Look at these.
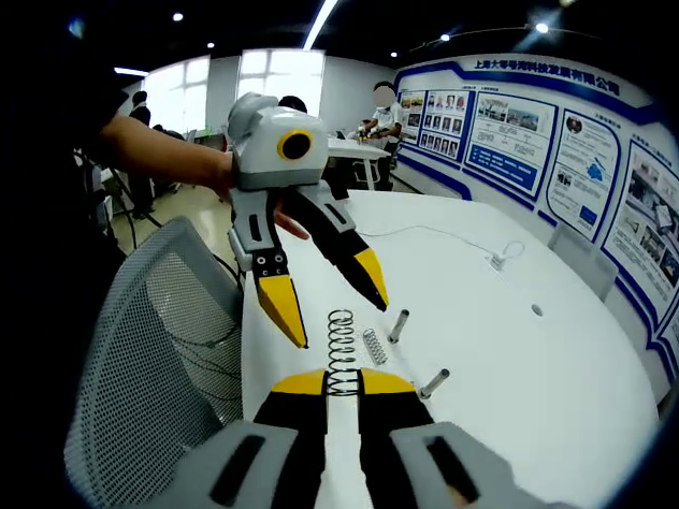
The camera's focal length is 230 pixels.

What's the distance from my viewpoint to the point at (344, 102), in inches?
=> 153.2
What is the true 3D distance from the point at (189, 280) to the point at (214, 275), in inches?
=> 1.9
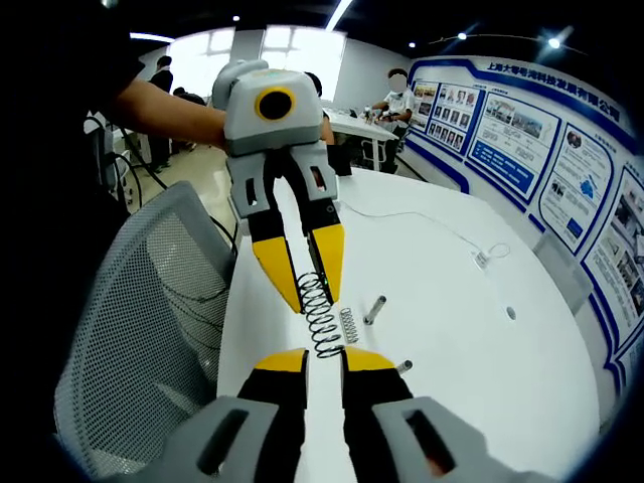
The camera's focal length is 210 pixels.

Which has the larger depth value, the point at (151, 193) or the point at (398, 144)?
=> point at (398, 144)
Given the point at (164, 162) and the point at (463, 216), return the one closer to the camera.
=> point at (463, 216)
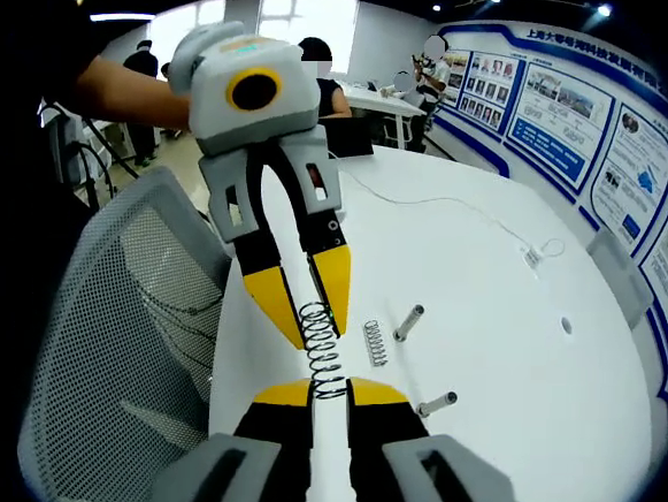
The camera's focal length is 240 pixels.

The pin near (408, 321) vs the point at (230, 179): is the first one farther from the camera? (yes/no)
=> yes
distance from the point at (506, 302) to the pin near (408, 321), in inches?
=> 8.9
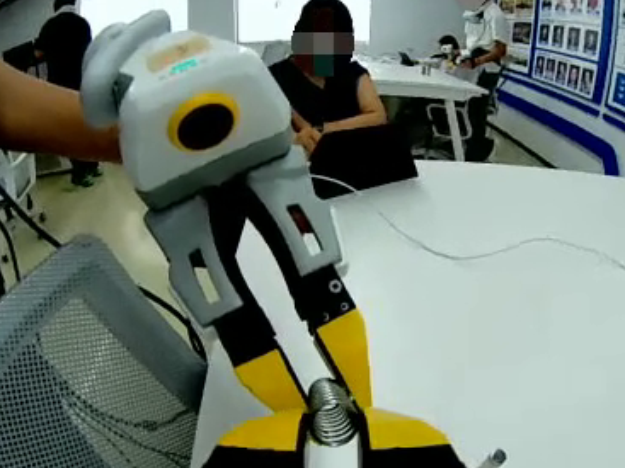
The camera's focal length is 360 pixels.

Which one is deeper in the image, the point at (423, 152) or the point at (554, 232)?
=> point at (423, 152)
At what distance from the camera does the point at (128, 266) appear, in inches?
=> 69.1
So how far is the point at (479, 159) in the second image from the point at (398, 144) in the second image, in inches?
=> 44.1
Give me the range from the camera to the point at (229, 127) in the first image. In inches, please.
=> 5.5
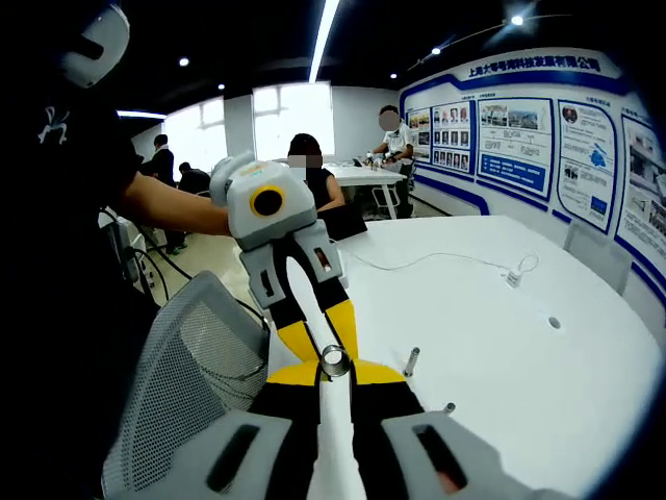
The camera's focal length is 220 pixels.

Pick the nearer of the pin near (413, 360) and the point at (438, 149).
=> pin near (413, 360)
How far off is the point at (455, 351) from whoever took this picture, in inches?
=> 12.0
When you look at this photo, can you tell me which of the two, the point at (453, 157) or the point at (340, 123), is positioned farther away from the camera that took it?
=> point at (340, 123)
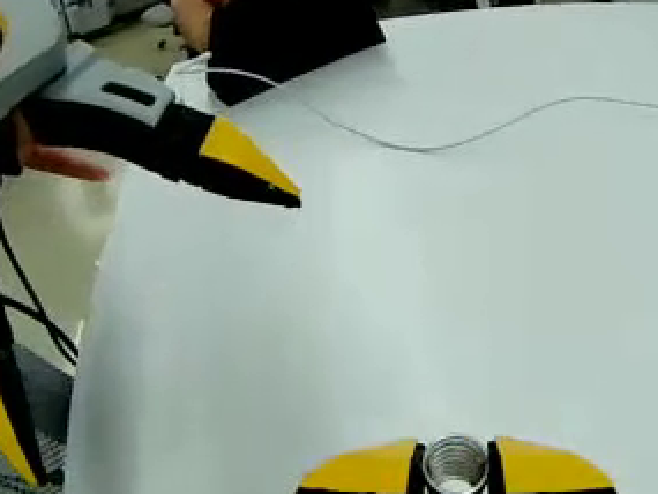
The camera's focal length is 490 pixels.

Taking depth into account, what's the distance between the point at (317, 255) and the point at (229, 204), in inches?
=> 4.0
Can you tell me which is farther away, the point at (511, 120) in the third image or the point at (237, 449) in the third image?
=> point at (511, 120) in the third image
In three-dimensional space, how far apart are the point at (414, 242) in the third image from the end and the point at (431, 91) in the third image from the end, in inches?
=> 70.1
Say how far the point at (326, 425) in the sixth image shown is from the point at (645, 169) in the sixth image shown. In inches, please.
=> 12.3
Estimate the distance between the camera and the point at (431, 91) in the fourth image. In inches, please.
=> 76.0
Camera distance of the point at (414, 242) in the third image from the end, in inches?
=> 18.9
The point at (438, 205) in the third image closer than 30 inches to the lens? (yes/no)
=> yes
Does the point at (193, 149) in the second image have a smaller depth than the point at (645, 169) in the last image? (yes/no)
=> no
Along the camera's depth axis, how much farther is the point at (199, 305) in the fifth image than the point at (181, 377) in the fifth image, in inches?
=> 2.9
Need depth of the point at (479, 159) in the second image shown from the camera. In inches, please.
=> 79.0
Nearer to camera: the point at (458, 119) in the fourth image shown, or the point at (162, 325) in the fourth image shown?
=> point at (162, 325) in the fourth image shown
